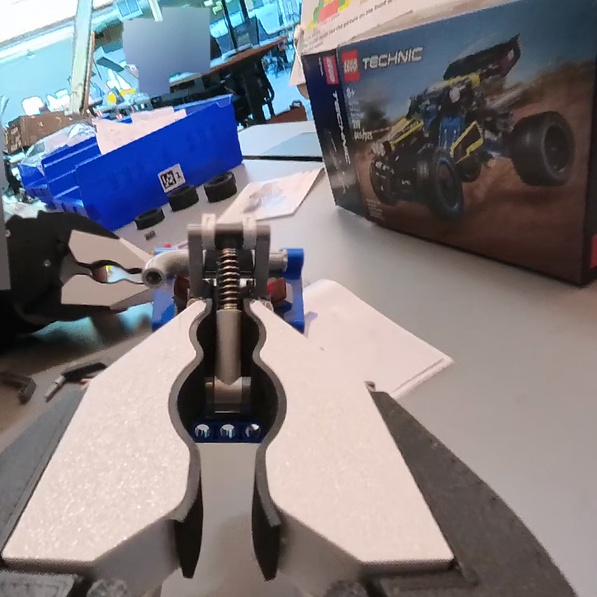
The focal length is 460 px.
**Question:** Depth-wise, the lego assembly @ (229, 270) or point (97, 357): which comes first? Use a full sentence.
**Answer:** Of the lego assembly @ (229, 270) and point (97, 357), the one in front from the camera's view is the lego assembly @ (229, 270).

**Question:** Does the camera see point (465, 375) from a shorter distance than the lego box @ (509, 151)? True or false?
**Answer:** true

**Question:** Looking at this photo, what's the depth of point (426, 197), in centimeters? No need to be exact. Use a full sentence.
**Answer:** Looking through the camera, point (426, 197) is about 35 cm away.

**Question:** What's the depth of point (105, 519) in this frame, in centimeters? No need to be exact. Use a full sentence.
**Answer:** The distance from the camera to point (105, 519) is 6 cm.

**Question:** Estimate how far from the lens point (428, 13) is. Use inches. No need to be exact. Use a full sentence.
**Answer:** The estimated depth of point (428, 13) from the camera is 13 in.

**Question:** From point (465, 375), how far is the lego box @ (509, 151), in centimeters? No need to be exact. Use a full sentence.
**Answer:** The actual distance between point (465, 375) and the lego box @ (509, 151) is close to 13 cm.

